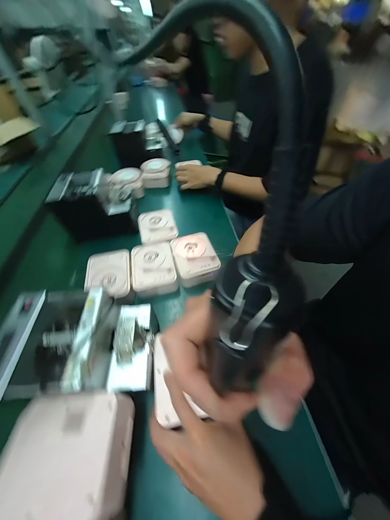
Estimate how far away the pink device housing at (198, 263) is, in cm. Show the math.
Edges: (188, 235), (204, 283)
Actual span ≈ 12.6 cm
Span in the image = √((204 - 188)² + (283 - 235)²) = 51 px
Focal length ≈ 190 px
Distance from the camera = focal length · actual span / span in the image = 190 · 12.6 / 51 = 46.9 cm
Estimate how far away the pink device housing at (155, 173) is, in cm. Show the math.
Edges: (140, 168), (170, 168)
Actual span ≈ 11.9 cm
Span in the image = 170 - 140 = 30 px
Distance from the camera = focal length · actual span / span in the image = 190 · 11.9 / 30 = 75.4 cm
